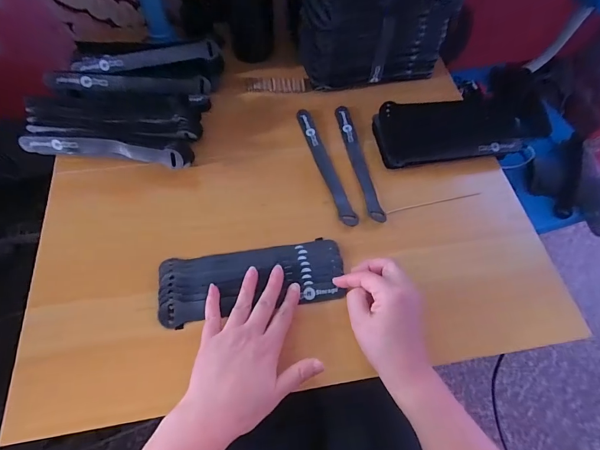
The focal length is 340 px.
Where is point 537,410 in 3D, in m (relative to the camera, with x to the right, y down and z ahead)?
(0.576, 0.449, 0.818)

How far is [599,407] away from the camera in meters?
0.849

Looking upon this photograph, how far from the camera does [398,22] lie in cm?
50.6

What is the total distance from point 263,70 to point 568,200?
1.841 ft

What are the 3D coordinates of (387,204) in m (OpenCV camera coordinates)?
(0.113, -0.027, 0.439)

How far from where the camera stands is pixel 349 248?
0.423m

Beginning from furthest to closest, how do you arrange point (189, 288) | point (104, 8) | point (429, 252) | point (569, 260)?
point (569, 260)
point (104, 8)
point (429, 252)
point (189, 288)

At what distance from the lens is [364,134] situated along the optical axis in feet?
1.680

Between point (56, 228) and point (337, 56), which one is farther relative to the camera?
point (337, 56)

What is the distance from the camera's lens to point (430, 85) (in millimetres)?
592

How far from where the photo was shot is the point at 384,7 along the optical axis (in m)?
0.481

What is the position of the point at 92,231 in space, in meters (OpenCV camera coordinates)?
(-0.251, 0.008, 0.408)

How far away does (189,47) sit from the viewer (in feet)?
1.657

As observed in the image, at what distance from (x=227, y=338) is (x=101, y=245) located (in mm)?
214

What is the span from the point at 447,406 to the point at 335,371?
0.105 m

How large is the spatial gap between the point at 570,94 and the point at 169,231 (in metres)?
1.349

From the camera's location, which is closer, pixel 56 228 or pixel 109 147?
pixel 56 228

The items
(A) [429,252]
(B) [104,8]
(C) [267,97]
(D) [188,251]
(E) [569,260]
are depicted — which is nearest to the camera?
(A) [429,252]

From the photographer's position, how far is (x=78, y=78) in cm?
45.8

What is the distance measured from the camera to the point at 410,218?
1.405 ft

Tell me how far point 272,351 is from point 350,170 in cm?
26.5

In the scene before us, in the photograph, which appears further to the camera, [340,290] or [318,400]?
[318,400]

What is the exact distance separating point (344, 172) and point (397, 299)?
210 mm
